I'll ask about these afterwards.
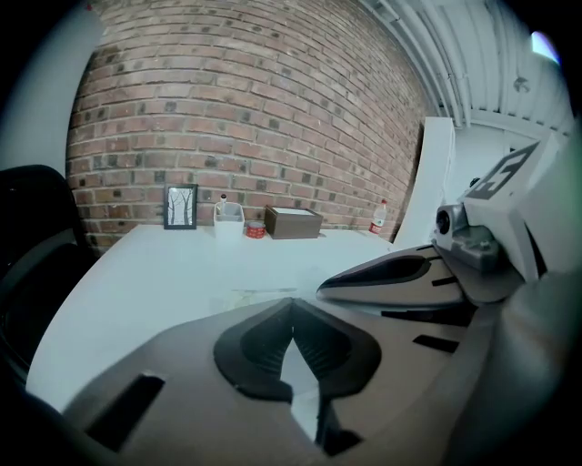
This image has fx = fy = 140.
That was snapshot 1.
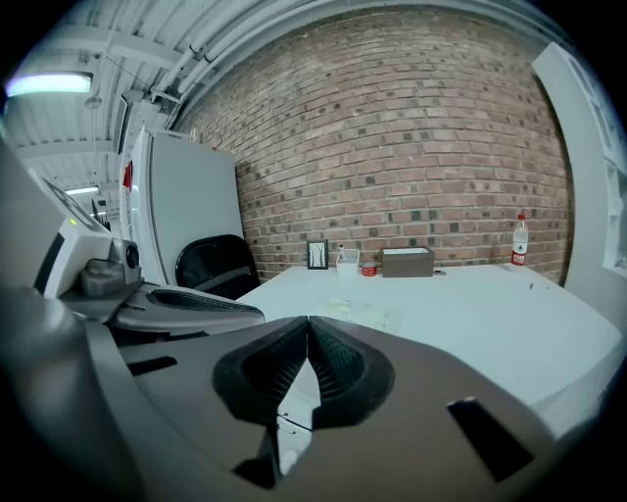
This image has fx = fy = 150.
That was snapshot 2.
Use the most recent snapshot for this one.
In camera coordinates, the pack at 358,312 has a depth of 10.9 inches.
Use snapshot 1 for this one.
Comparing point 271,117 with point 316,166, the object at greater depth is point 316,166.
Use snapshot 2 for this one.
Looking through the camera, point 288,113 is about 26.5 inches away.
